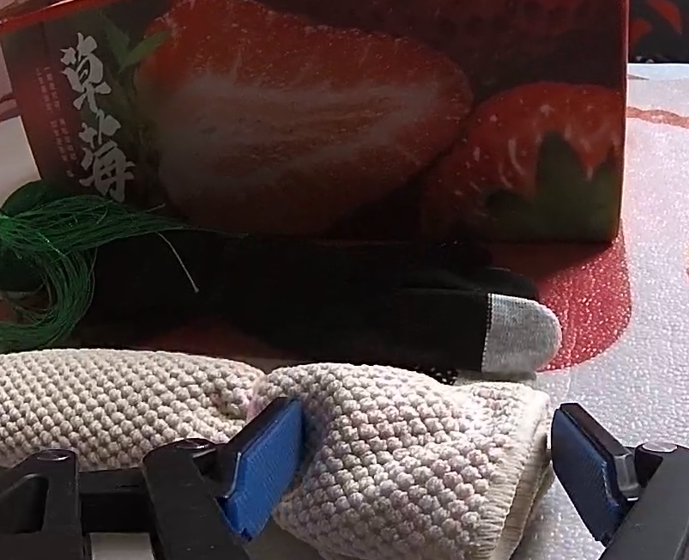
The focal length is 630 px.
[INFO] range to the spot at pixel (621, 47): 21.2 centimeters
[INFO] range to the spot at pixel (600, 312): 22.4 centimeters
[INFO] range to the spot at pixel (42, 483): 8.6 centimeters
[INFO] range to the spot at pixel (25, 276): 29.2 centimeters
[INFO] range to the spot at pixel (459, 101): 24.3 centimeters
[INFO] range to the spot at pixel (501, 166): 25.5 centimeters
